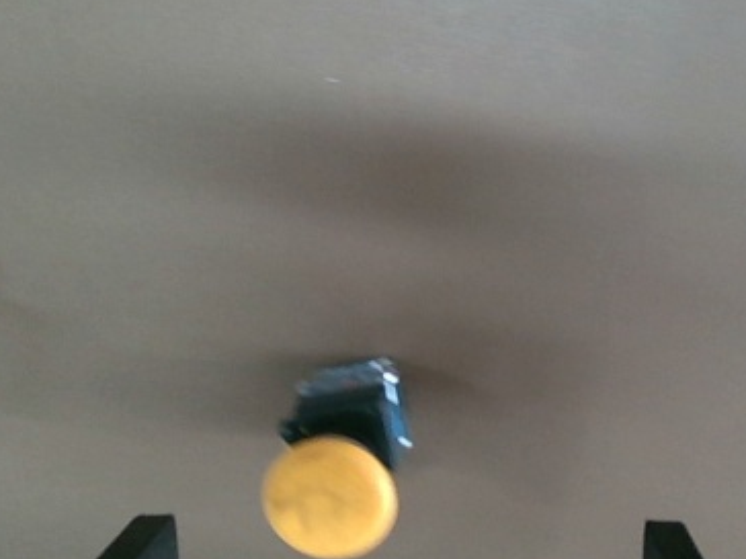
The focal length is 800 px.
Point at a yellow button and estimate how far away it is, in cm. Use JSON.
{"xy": [326, 494], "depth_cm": 23.3}
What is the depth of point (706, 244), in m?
0.30
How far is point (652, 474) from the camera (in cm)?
32.1
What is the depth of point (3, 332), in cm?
30.1
